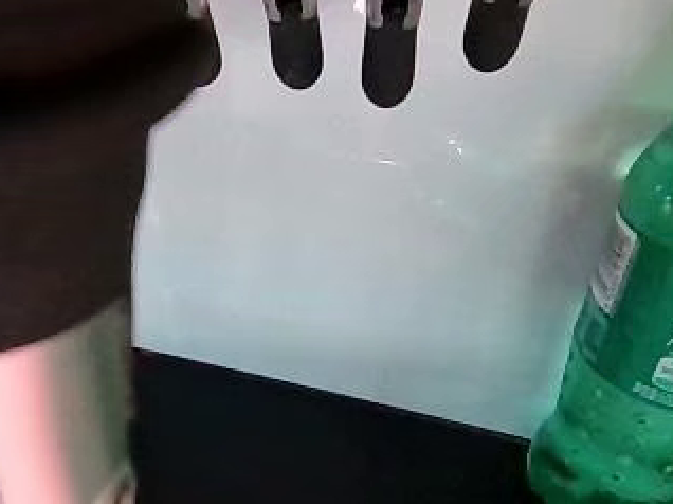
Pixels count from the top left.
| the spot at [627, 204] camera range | 23.7 cm |
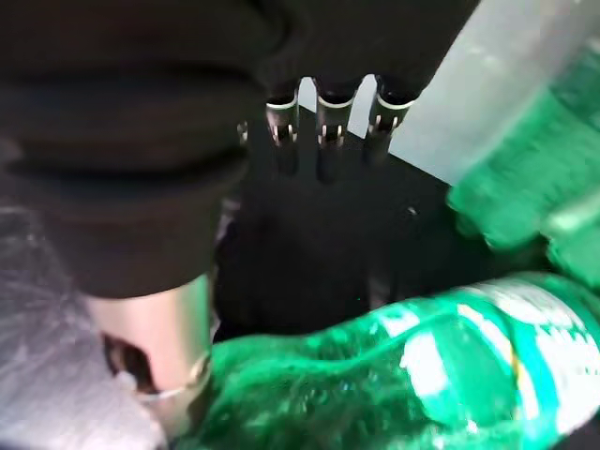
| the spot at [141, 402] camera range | 7.6 cm |
